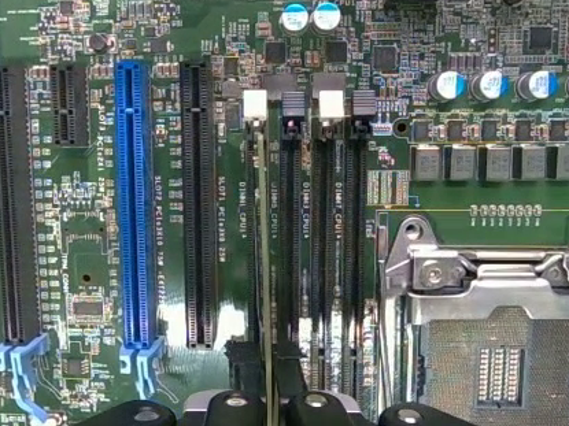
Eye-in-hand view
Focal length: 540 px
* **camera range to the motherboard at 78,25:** 16.5 cm
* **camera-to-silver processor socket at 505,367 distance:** 18.0 cm
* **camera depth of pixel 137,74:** 15.9 cm
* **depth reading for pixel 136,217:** 16.5 cm
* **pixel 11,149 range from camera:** 16.8 cm
